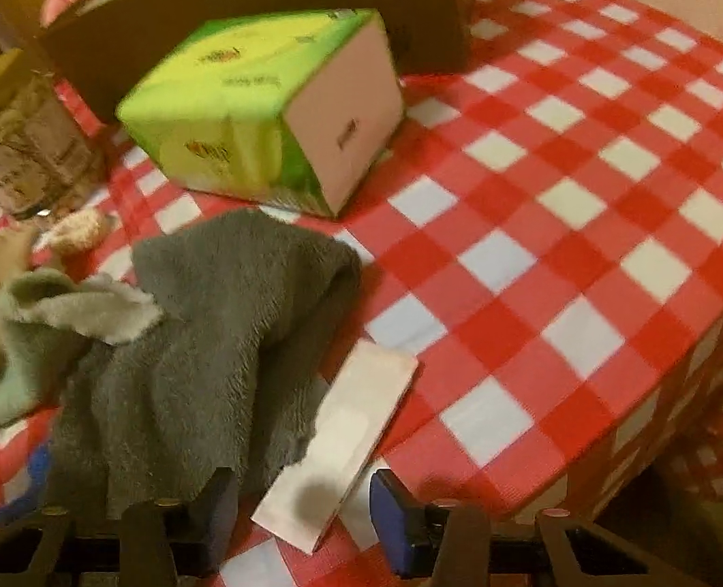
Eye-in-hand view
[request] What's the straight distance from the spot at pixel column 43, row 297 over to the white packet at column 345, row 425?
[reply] Around 17 cm.
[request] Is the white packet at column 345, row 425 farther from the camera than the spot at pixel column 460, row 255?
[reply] No.
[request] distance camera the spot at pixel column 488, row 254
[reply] Around 24 cm.
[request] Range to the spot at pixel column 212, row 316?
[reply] Around 21 cm.
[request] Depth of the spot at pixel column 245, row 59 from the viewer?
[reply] Around 24 cm.
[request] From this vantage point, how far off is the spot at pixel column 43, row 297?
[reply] Around 22 cm.
